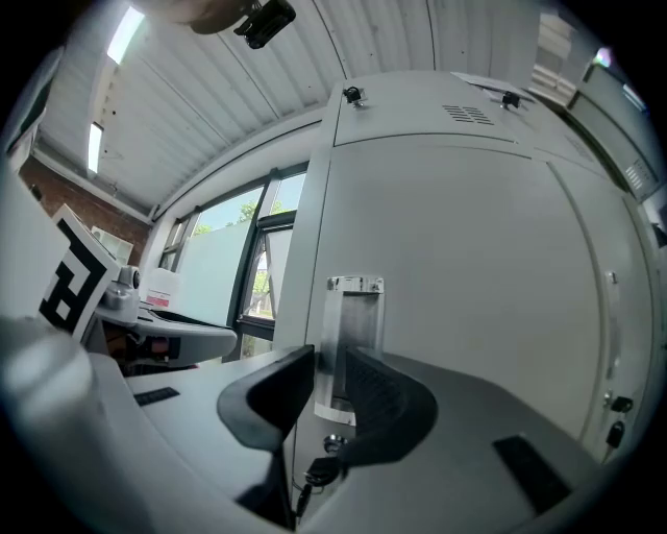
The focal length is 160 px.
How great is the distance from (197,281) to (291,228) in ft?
3.828

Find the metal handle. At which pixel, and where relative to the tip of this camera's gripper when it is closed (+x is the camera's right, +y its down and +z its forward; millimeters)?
[354,312], offset (21, -22, 4)

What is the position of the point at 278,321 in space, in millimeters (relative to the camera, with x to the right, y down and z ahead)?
(-47, 44, 124)

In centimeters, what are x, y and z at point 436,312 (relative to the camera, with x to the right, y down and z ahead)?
(7.2, 3.0, 9.9)

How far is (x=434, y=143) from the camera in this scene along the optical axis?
131 mm

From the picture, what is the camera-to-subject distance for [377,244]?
0.386 feet

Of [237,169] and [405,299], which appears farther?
[237,169]

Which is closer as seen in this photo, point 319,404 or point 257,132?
point 319,404

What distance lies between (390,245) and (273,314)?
1.115m

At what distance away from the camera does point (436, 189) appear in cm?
11.6

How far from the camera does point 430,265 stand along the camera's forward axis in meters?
0.113

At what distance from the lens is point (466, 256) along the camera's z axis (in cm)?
9.4

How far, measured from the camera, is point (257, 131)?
3.553ft

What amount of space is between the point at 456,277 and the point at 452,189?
0.081 m

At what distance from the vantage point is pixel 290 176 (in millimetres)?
1368

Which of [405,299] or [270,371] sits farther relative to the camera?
[405,299]

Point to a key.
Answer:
(319,475)

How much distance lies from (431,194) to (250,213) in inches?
61.70

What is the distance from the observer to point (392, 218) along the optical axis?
0.120m
